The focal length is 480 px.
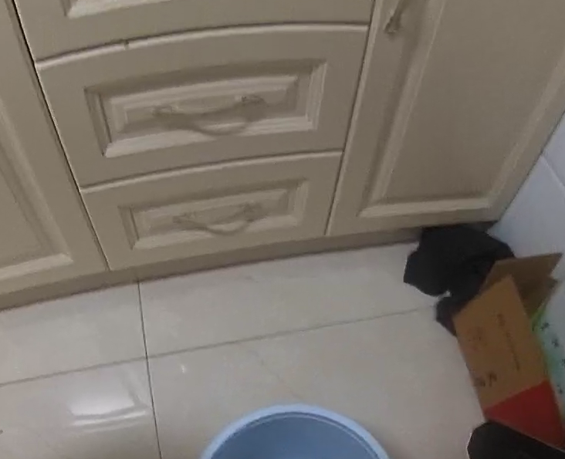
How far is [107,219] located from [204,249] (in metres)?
0.196

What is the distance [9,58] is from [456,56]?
57.0 cm

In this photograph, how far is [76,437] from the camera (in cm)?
72.9

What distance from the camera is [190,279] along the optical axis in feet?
3.098

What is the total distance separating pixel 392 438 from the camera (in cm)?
78.0

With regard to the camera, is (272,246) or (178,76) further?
(272,246)

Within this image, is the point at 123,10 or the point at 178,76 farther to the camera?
the point at 178,76

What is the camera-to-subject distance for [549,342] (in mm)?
698

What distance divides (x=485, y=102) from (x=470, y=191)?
23.2 cm

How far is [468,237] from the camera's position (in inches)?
38.52

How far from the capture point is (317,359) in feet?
2.828

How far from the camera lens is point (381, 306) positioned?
3.110ft

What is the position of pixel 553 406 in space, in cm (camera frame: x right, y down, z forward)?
(43.3, 24.8, 64.1)

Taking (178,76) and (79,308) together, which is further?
(79,308)

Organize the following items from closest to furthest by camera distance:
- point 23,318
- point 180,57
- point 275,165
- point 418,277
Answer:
1. point 180,57
2. point 275,165
3. point 23,318
4. point 418,277

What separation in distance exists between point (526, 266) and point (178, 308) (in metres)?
0.650

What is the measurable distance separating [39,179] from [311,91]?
1.295 feet

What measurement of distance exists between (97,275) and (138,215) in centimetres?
18.7

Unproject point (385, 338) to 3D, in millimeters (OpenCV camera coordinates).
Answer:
(200, 204, 904)

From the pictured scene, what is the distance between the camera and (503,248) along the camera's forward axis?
97.3cm

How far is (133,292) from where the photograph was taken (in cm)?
91.6

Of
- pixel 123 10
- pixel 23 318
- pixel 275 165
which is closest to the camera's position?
pixel 123 10

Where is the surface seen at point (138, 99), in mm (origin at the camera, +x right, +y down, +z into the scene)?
(-177, -173, 590)
